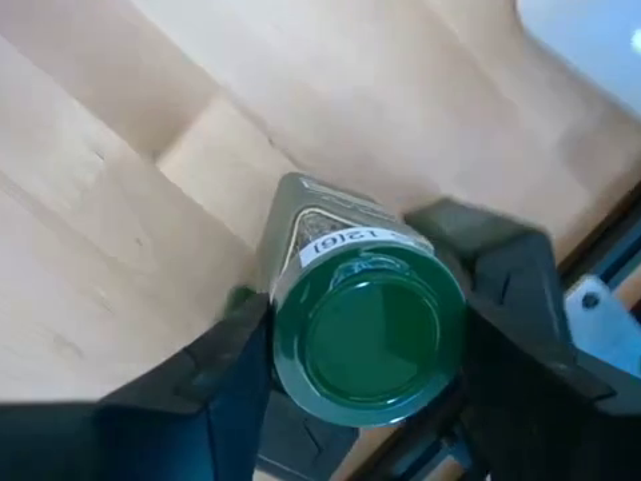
**Question:** From this vantage point, how far off is the spot at pixel <444, 378>, in cm?
**Answer:** 9.9cm

**Question:** What distance separates the spot at pixel <478, 369> from the camera, in cm?
**Answer:** 9.6cm

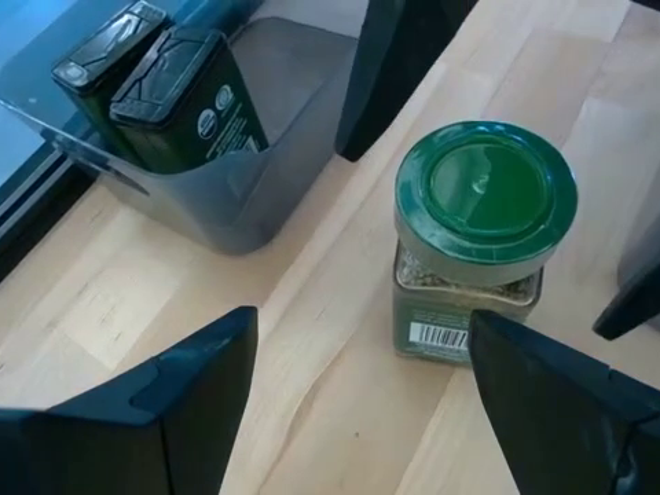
**Question:** From this vantage point, how far off is the spot at pixel <530, 369>, in cm?
**Answer:** 8.1cm

**Question:** What distance separates the spot at pixel <179, 299> from the camera, in cm?
**Answer:** 23.0cm

